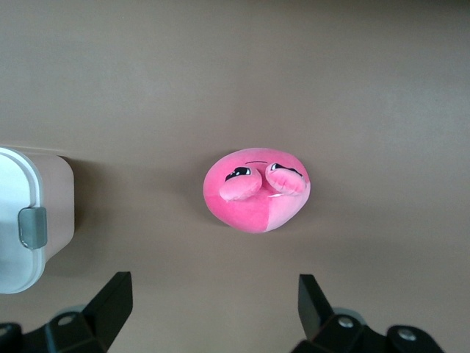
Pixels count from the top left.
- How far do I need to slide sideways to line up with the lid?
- Left 29.9 cm
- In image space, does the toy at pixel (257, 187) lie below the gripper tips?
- No
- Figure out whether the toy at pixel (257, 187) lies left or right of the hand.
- Right
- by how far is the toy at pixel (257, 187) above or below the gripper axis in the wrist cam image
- Up 2.0 cm
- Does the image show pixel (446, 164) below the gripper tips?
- No
